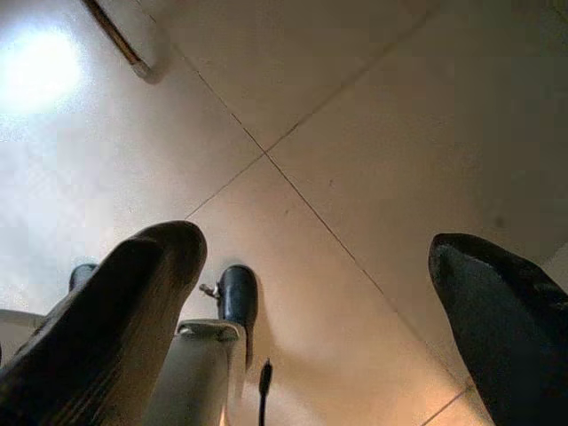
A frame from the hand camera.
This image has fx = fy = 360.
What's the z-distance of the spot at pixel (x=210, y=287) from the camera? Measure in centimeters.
Approx. 65.3 centimeters.
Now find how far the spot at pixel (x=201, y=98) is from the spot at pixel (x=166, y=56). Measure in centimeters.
Approx. 9.8 centimeters.
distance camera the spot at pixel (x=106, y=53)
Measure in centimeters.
Approx. 64.3 centimeters.
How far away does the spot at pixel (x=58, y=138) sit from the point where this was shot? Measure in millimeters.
Approx. 653 millimeters.
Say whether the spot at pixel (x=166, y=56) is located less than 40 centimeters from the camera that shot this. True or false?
False.
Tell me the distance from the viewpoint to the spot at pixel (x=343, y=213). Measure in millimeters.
Approx. 652 millimeters.
